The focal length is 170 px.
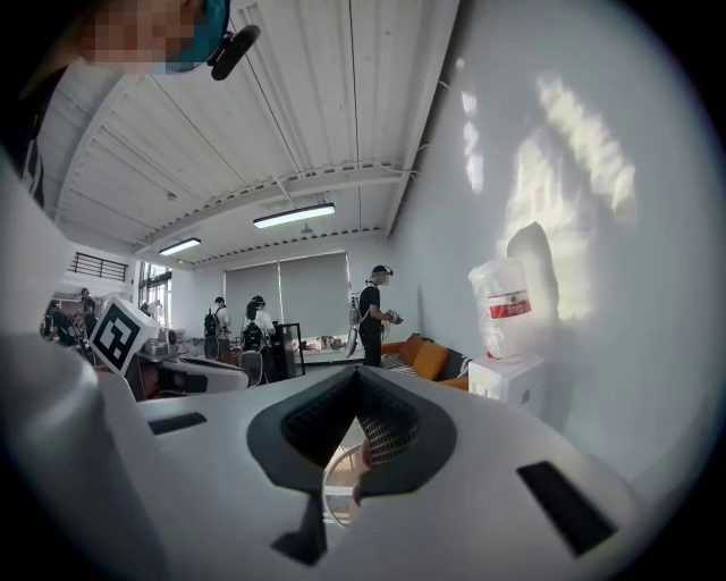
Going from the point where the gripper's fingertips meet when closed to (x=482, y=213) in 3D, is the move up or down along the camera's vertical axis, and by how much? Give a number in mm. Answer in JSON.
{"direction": "up", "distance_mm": 541}

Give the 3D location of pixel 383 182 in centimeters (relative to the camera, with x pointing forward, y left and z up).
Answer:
(199.2, -31.2, 135.2)

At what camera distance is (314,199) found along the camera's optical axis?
95.97 inches

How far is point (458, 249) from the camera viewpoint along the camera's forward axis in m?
1.330

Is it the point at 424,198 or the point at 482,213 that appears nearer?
the point at 482,213

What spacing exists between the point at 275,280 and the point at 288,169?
106.95 inches

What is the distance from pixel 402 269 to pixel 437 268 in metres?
1.524

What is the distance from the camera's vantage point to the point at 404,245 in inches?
116.99

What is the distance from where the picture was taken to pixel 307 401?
67mm

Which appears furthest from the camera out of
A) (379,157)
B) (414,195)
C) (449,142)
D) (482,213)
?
(414,195)

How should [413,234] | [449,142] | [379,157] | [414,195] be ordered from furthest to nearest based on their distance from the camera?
[413,234], [414,195], [379,157], [449,142]

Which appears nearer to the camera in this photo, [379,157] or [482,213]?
[482,213]

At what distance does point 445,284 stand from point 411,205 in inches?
53.28

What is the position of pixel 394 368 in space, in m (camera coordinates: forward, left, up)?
(2.030, -0.438, -1.046)

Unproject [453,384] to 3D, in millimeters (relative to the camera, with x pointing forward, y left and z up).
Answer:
(1136, -735, -770)

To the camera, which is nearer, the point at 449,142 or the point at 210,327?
the point at 449,142

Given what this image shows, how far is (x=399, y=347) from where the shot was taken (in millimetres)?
2642

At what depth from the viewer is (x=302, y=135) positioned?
1345 millimetres

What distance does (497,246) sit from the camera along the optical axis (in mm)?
871

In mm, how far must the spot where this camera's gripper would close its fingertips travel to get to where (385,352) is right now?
2788

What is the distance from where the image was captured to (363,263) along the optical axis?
380.7 centimetres

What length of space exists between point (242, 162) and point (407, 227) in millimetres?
2474

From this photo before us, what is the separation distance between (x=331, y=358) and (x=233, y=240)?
3.410 m

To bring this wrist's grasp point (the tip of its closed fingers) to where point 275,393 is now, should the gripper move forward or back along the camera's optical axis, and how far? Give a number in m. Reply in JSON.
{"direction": "back", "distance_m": 0.038}

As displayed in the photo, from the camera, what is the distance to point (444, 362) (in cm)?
152.2

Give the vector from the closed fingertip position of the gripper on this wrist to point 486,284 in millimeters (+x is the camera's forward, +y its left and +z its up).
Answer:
(579, -594, 63)

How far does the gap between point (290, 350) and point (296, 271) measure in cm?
182.0
